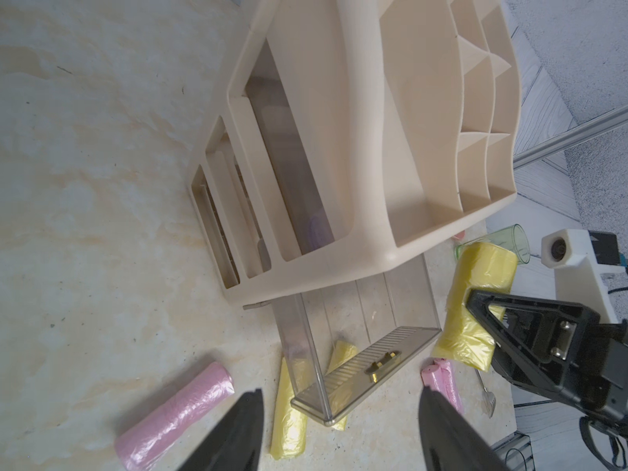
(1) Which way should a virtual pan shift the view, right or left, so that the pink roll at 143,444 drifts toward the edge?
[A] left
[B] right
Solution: B
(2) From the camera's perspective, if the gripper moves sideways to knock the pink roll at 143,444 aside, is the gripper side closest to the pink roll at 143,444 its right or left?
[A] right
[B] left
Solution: B
